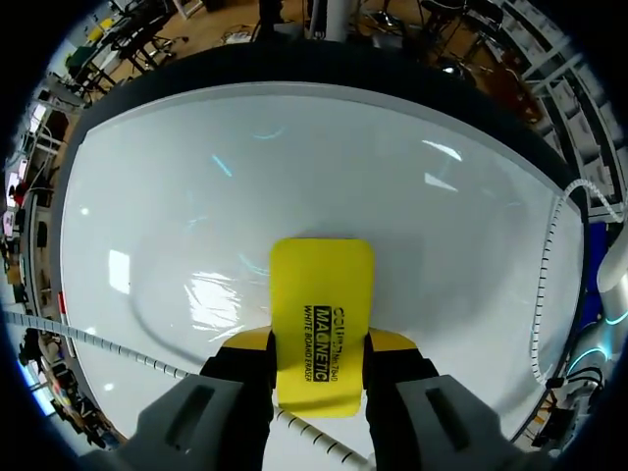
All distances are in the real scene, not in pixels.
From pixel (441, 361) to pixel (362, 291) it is 10.5 centimeters.
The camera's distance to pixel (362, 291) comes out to 9.1 centimeters.
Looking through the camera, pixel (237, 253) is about 12.1 centimeters away.
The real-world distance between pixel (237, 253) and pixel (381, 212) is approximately 9.1 centimeters.
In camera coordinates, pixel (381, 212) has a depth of 12.2 centimeters.
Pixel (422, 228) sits 12.1 centimeters from the camera.
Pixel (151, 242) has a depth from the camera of 12.1 centimeters.
